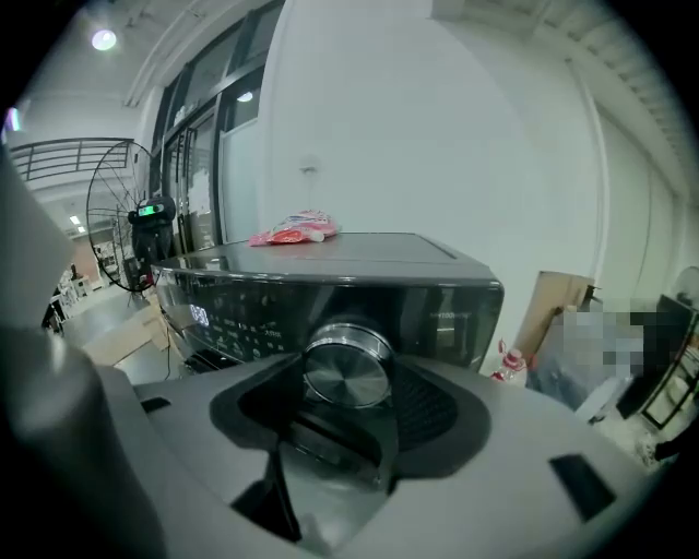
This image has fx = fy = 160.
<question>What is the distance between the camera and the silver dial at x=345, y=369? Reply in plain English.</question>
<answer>The silver dial at x=345, y=369 has a depth from the camera of 89 mm.</answer>
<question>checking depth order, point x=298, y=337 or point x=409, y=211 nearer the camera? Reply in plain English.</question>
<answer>Looking at point x=298, y=337 and point x=409, y=211, the camera sits closer to point x=298, y=337.</answer>
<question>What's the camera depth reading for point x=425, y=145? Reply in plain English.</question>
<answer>Point x=425, y=145 lies at roughly 610 mm from the camera.</answer>
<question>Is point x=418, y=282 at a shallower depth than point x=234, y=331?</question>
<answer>yes</answer>
